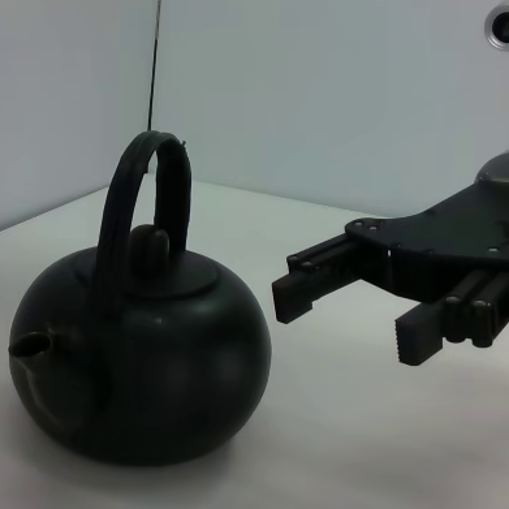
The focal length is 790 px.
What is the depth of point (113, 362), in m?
0.351
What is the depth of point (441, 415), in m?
0.457
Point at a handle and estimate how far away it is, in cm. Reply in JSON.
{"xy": [175, 164], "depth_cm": 41.5}
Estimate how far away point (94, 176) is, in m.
0.857
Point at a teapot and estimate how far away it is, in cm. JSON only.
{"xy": [139, 349], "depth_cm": 35.4}
